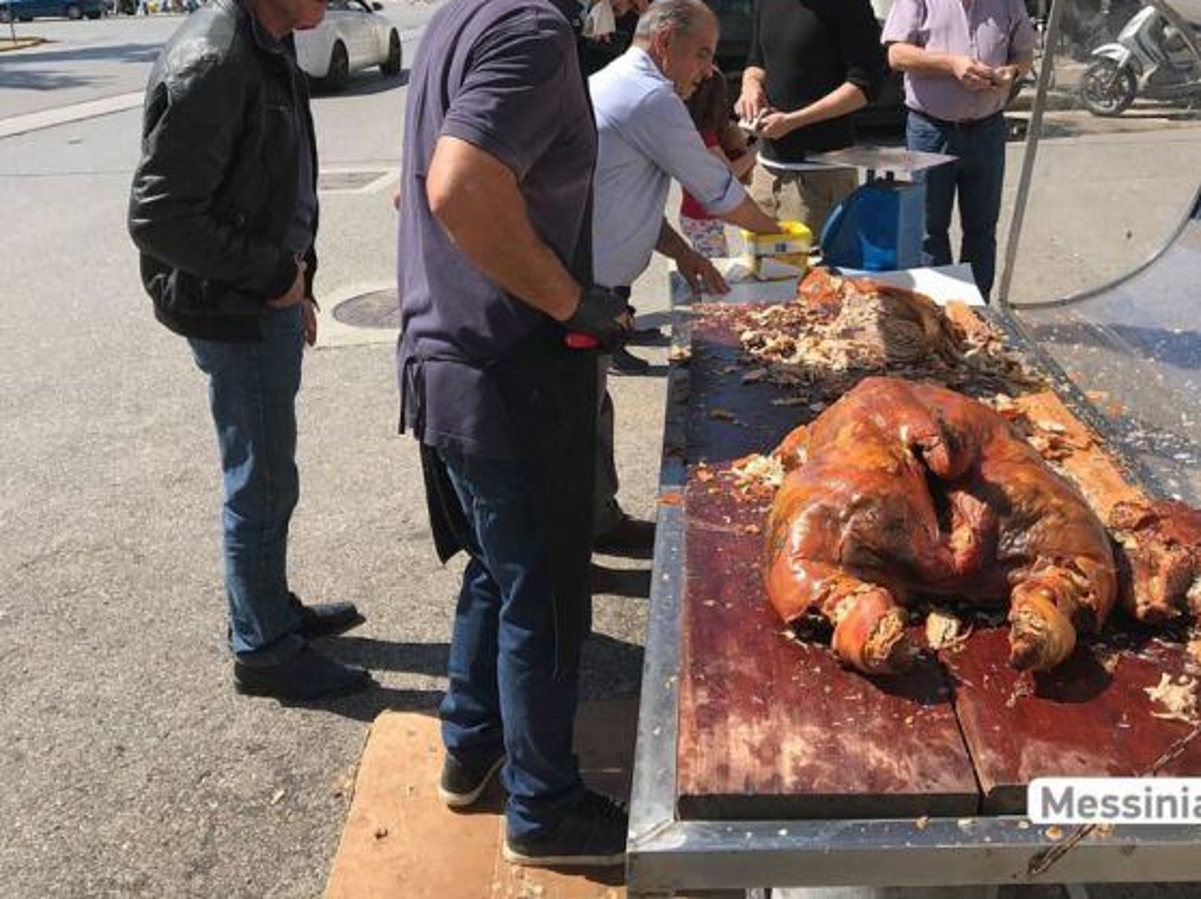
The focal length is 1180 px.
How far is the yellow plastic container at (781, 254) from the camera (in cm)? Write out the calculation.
Endpoints: (744, 250), (811, 250)
Actual size ≈ 23.8 cm
Size in pixels = 811 − 744 = 67 px
Depth = focal length × actual size / size in pixels = 1180 × 23.8 / 67 = 419.2 cm
